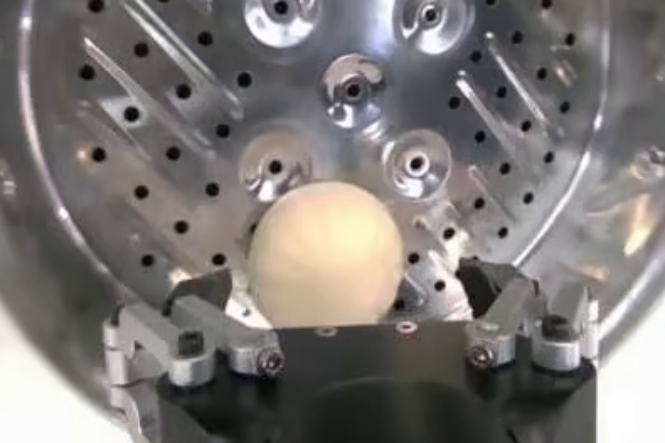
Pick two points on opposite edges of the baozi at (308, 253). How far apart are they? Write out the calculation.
Actual size ≈ 6.8 cm
Edge pixels: (250, 253), (401, 253)
Size in pixels = 401 - 250 = 151 px
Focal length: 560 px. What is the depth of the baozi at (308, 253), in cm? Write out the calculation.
Distance from the camera = focal length × actual size / size in pixels = 560 × 6.8 / 151 = 25.2 cm
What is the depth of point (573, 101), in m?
0.291
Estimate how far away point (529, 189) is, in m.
0.296
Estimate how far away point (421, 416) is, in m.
0.125
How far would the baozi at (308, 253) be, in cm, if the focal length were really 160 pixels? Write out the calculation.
Distance from the camera = focal length × actual size / size in pixels = 160 × 6.8 / 151 = 7.2 cm
